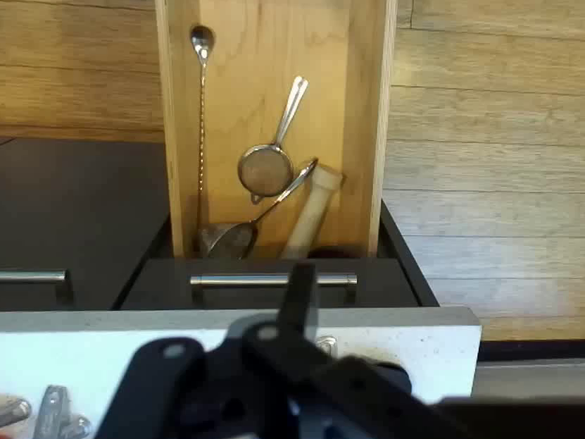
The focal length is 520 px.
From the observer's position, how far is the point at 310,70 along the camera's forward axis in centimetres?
69.3

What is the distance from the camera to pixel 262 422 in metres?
0.117

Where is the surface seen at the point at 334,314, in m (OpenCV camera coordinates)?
(0.041, 0.093, 0.501)

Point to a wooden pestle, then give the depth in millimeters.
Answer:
(311, 218), 733 millimeters

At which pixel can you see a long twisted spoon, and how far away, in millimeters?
[201, 115], 717 millimeters

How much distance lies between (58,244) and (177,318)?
27.7 centimetres

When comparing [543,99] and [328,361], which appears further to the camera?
[543,99]

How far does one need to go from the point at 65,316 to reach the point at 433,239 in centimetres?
112.7

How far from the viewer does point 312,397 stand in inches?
3.57

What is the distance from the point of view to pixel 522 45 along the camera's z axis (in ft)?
4.106

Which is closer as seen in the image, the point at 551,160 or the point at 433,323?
the point at 433,323

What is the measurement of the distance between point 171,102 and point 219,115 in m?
0.098

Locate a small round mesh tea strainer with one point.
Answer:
(265, 170)

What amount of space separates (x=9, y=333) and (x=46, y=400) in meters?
0.070

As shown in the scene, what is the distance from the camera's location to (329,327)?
0.482m

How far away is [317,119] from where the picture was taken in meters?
0.716

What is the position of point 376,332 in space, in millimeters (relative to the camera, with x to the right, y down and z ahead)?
(80, 108, 483)

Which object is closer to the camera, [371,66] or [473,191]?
[371,66]

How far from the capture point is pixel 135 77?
128.3cm

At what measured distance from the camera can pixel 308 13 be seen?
0.666m
